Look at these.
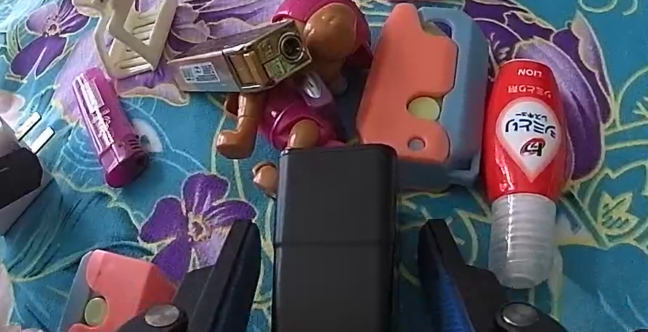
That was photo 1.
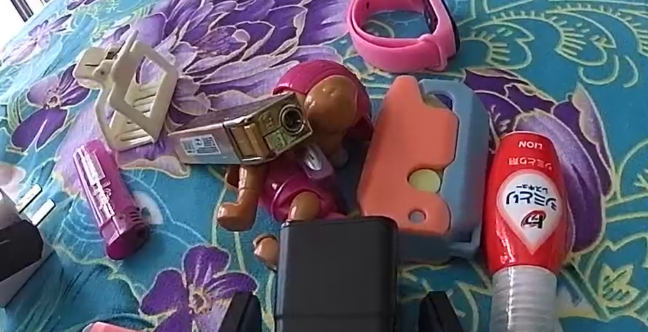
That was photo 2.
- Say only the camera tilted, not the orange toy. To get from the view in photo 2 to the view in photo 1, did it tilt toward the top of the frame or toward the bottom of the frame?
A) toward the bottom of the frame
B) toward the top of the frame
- A) toward the bottom of the frame
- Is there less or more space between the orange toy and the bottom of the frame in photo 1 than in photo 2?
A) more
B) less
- A) more
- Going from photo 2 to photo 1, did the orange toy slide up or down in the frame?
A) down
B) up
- B) up
